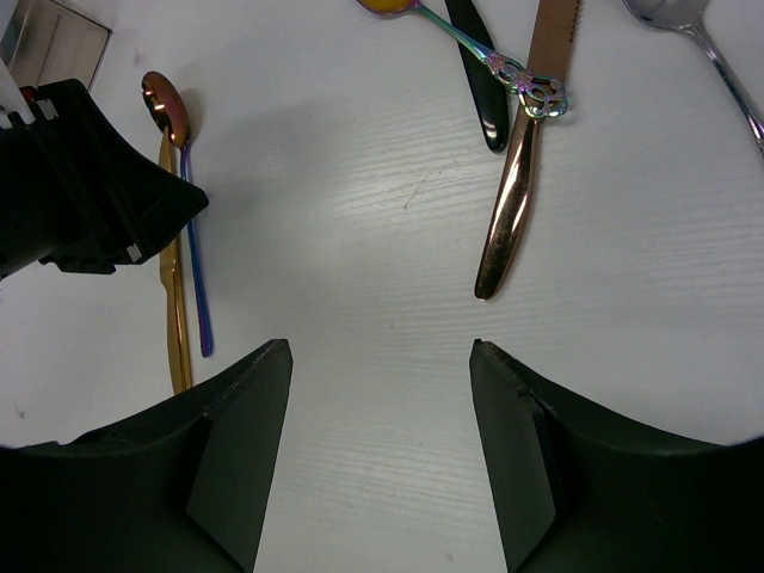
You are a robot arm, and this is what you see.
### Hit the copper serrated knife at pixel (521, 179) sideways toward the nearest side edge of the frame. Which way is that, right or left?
right

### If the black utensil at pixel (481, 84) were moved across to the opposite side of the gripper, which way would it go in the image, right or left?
left

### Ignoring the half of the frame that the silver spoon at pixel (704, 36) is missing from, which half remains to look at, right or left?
right

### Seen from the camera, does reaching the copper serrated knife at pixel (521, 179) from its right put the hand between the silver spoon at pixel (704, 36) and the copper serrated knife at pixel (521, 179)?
yes

